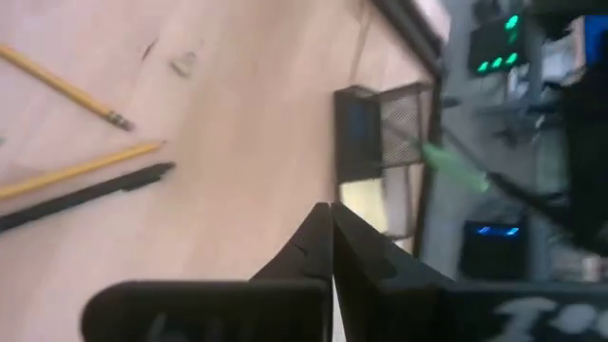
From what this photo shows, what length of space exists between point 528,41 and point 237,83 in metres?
3.480

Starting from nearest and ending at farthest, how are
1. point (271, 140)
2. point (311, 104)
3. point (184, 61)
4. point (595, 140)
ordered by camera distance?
point (595, 140)
point (184, 61)
point (271, 140)
point (311, 104)

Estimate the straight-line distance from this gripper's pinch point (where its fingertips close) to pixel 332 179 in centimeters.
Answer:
30.5

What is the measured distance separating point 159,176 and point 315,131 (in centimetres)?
20.1

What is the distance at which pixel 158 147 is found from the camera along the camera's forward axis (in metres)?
0.265

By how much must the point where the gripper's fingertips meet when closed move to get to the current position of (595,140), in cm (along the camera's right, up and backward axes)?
(13.2, 3.2, -4.0)

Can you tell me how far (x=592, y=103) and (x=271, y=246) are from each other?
0.935 ft

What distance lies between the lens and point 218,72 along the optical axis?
0.308 metres

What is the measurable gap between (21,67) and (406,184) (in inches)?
16.85

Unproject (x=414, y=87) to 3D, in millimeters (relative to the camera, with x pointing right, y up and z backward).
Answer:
(142, 103, -390)

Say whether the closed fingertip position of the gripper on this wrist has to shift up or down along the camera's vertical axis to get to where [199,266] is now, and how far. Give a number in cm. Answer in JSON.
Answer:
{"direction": "down", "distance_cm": 7.2}

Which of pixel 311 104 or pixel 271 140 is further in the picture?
pixel 311 104

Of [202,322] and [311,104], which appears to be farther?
[311,104]

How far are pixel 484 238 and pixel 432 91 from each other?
8.643 ft

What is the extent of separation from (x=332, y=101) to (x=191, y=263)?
0.267 metres

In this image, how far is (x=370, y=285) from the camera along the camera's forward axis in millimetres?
63

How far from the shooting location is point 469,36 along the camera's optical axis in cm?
319.7

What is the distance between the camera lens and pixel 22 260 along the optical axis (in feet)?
0.668

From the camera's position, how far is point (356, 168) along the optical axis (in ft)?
1.312

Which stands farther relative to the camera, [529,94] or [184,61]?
[529,94]

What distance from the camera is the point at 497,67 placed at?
3040mm

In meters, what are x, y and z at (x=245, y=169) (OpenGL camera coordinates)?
(-0.060, -0.001, -0.323)

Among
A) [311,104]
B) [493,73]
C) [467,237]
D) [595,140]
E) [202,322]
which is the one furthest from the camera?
[493,73]

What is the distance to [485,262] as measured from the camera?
2.662 m

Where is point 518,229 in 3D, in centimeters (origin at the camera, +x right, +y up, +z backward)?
(183.1, -51.9, -259.8)

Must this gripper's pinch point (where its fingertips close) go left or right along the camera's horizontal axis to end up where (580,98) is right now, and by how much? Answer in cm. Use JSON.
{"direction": "right", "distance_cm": 12.8}

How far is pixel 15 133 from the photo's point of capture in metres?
0.205
